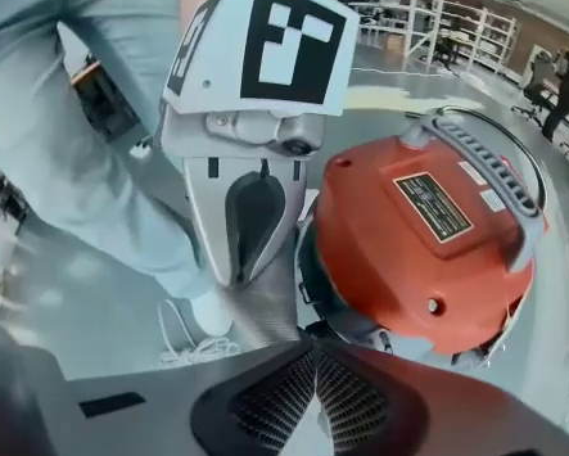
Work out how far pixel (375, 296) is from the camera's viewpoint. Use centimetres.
11.8

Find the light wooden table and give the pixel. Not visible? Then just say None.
None

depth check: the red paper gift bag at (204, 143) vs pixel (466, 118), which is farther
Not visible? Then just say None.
None

